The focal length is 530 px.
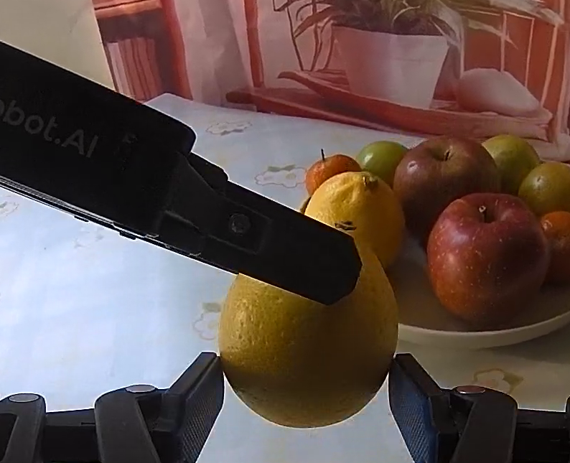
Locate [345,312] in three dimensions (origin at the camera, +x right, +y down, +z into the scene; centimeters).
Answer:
(1.4, 1.9, 12.5)

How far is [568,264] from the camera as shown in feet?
0.840

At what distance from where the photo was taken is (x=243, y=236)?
0.365ft

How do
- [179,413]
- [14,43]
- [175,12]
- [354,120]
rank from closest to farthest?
[179,413]
[354,120]
[175,12]
[14,43]

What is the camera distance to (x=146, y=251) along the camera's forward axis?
1.216 feet

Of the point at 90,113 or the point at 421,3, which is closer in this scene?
the point at 90,113

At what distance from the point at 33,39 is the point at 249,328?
3.476 ft

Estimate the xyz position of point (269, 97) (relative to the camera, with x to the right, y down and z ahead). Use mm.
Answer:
(-21, -180, 708)

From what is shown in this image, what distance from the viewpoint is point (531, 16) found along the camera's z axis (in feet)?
1.453

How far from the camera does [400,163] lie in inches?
11.99

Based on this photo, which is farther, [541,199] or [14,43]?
[14,43]

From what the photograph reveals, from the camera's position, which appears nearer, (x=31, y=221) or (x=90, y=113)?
(x=90, y=113)

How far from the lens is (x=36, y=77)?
0.074 m

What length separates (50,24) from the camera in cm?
95.9

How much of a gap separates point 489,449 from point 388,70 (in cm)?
54.6

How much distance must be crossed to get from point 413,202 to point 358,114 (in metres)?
0.359

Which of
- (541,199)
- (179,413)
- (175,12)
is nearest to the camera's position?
(179,413)

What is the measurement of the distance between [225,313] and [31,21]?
1.048 m

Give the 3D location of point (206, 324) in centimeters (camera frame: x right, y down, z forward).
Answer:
(-4.5, 5.3, 29.9)

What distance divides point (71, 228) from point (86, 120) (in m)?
0.371

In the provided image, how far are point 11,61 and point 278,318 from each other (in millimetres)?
82

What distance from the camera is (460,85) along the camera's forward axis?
52.5 centimetres

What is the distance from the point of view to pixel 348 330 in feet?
0.412
